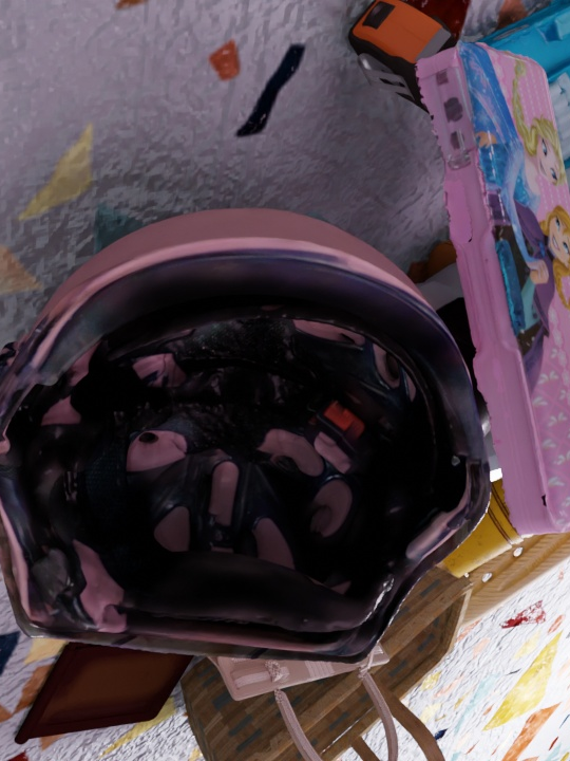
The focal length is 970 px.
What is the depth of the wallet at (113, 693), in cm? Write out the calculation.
Edge pixels: (15, 740), (191, 656)
True span ≈ 14.1 cm
Apparent span = √((191 − 15)² + (740 − 656)²) = 195 px
Distance = focal length × true span ÷ apparent span = 970 × 14.1 ÷ 195 = 70.1 cm
